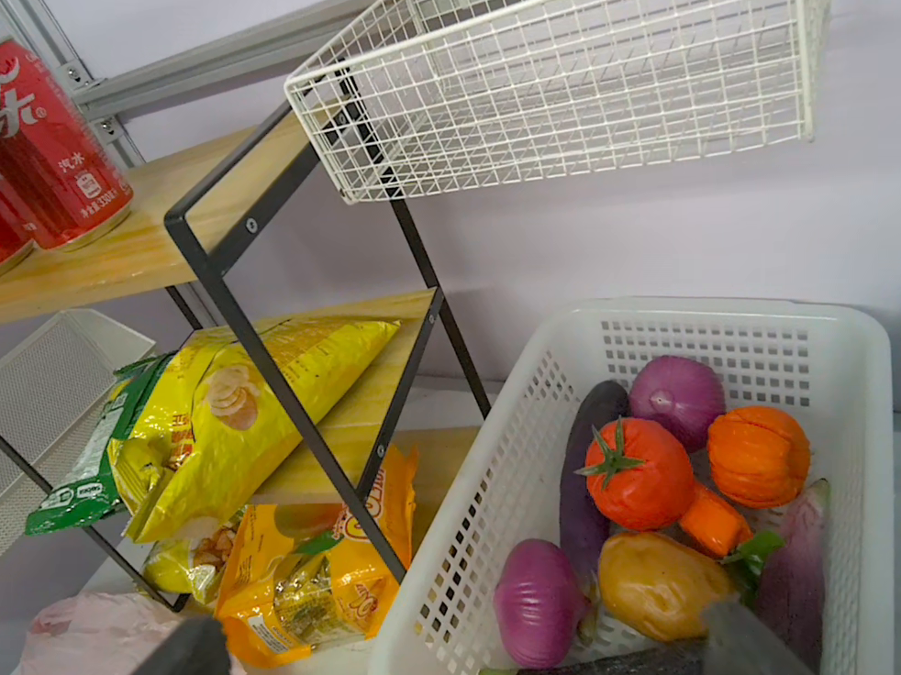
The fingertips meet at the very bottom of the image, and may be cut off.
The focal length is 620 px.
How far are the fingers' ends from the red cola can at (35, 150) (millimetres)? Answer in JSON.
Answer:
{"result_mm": 387}
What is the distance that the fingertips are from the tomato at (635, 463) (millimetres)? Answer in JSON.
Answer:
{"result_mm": 362}
